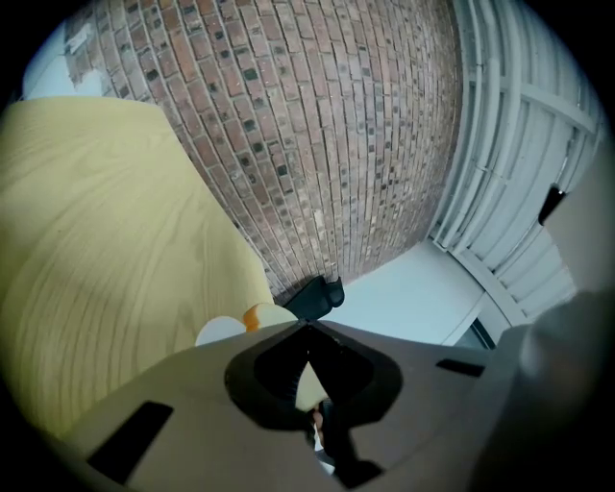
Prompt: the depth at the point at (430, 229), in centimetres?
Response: 164 centimetres

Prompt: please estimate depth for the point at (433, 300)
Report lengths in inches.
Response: 50 inches

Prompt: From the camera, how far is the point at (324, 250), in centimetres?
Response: 105 centimetres

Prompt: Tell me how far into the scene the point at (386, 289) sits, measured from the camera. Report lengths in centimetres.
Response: 148 centimetres

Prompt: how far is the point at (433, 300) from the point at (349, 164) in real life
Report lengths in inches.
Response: 66 inches

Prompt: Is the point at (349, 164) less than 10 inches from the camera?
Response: no

